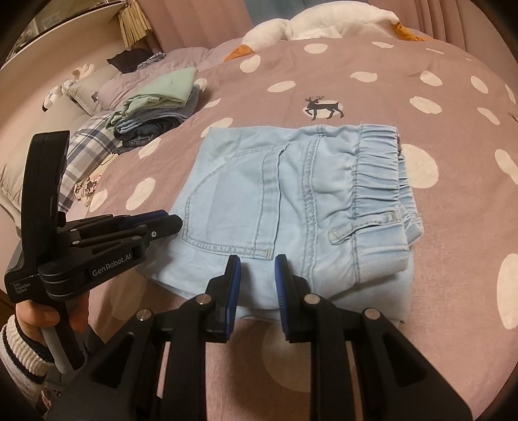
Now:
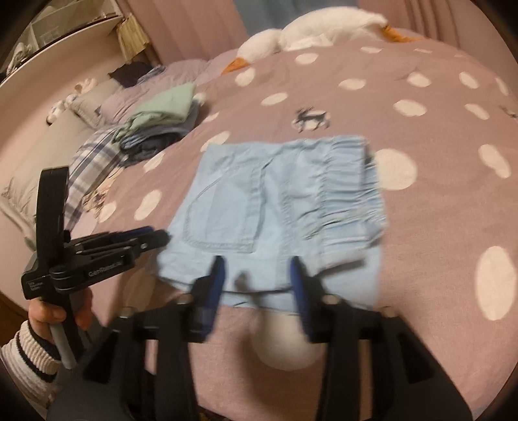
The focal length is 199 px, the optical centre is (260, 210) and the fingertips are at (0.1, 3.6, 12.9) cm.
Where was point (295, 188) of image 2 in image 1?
[320, 182]
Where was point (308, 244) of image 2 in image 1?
[337, 250]
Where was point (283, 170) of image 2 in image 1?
[302, 159]
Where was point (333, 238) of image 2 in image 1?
[370, 246]
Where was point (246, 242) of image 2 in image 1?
[262, 247]
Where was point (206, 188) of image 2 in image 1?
[207, 177]
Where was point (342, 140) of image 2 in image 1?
[372, 129]
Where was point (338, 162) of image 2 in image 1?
[370, 154]
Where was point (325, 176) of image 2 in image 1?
[356, 169]
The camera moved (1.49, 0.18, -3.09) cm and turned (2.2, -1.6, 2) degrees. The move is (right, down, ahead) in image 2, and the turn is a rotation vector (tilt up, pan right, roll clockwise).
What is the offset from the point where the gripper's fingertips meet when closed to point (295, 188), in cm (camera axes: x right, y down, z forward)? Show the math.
Same point in image 1: (320, 182)
Lens distortion: small
With the camera's turn undone = (320, 182) rotated by (-2.2, 1.6, -2) degrees = (325, 187)
Disparity in x = 325 - 295 = 30 px
Pixels from centre = 325 - 260 = 65 px
Depth = (focal length * move right - pixels from centre * move ahead) / disparity = (199 * 1.49 - 65 * (-3.09)) / 30 = (296.51 - (-200.85)) / 30 = 497.36 / 30 = 16.6 cm
Right of the camera = (x - centre x) * depth / focal length = (295 - 260) * 16.6 / 199 = 2.9 cm
Down from the camera = (y - centre y) * depth / focal length = (188 - 210) * 16.6 / 199 = -1.8 cm
From the fingertips = (right, down, depth) - fingertips = (2.9, -1.8, 16.6) - (0.1, 3.6, 12.9) = (2.8, -5.4, 3.7) cm
If I closed now, would that point be between the fingertips? no
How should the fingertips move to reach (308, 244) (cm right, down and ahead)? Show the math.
Same point in image 1: (337, 250)
Lens distortion: too large to triangulate
Depth by eye ≈ 13.4 cm
Right of the camera ≈ 3.4 cm
Down from the camera ≈ 2.3 cm
From the fingertips = (right, down, depth) - fingertips = (3.4, 2.3, 13.4) - (0.1, 3.6, 12.9) = (3.3, -1.3, 0.5) cm
If I closed now, would that point be between the fingertips? maybe
